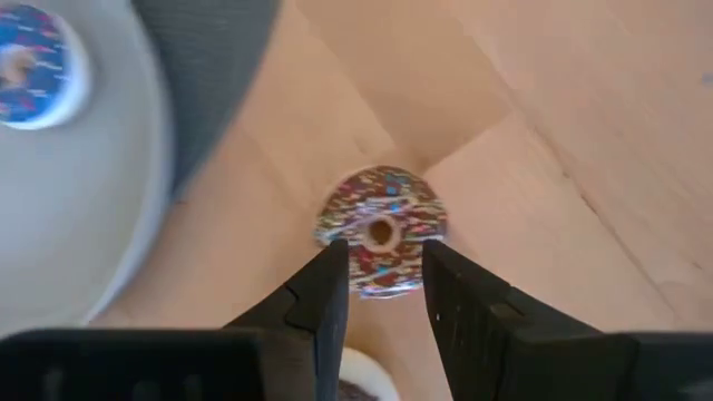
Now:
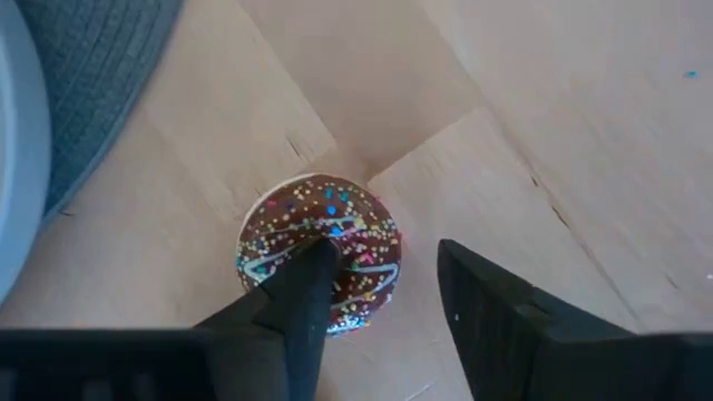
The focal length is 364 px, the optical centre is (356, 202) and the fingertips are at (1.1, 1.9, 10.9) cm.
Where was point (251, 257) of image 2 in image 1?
[327, 228]
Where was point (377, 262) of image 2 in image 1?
[428, 232]
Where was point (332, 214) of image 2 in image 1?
[391, 194]
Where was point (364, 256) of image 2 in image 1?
[418, 228]
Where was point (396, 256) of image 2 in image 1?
[444, 229]
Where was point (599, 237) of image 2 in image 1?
[625, 222]
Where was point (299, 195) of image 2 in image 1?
[365, 179]
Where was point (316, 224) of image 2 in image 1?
[378, 202]
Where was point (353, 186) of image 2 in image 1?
[408, 173]
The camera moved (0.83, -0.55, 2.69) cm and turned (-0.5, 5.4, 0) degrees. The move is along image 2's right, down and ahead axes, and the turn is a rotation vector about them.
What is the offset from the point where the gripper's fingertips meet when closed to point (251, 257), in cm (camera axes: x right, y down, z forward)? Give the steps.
Match in image 1: (327, 228)
Lens distortion: small
Without the rotation = (327, 228) rotated by (0.5, -5.4, 0) degrees = (292, 225)
Shift in x = 292 - 251 = 41 px
Pixels from centre = 292 - 356 = -64 px
Depth = (focal length * move right - pixels from centre * move ahead) / shift = (364 * 0.83 - (-64) * 2.69) / 41 = (302.12 - (-172.16)) / 41 = 474.28 / 41 = 11.6 cm
Right of the camera = (x - centre x) * depth / focal length = (251 - 356) * 11.6 / 364 = -3.3 cm
Down from the camera = (y - centre y) * depth / focal length = (257 - 202) * 11.6 / 364 = 1.8 cm
Offset = (right, down, depth) - fingertips = (-3.3, 1.8, 11.6) - (1.1, 1.9, 10.9) = (-4.4, -0.1, 0.7) cm
Would closing now pinch that exact spot? maybe
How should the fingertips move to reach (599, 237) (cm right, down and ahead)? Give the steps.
Match in image 1: (625, 222)
Lens distortion: small
Without the rotation = (625, 222) rotated by (0.5, -5.4, 0) degrees = (575, 218)
Shift in x = 575 - 599 = -24 px
Pixels from centre = 575 - 356 = 219 px
Depth = (focal length * move right - pixels from centre * move ahead) / shift = (364 * 0.83 - 219 * 2.69) / (-24) = (302.12 - 589.11) / (-24) = -286.99 / (-24) = 12.0 cm
Right of the camera = (x - centre x) * depth / focal length = (599 - 356) * 12.0 / 364 = 8.0 cm
Down from the camera = (y - centre y) * depth / focal length = (237 - 202) * 12.0 / 364 = 1.2 cm
Offset = (right, down, depth) - fingertips = (8.0, 1.2, 12.0) - (1.1, 1.9, 10.9) = (6.9, -0.7, 1.1) cm
Would closing now pinch that exact spot? no
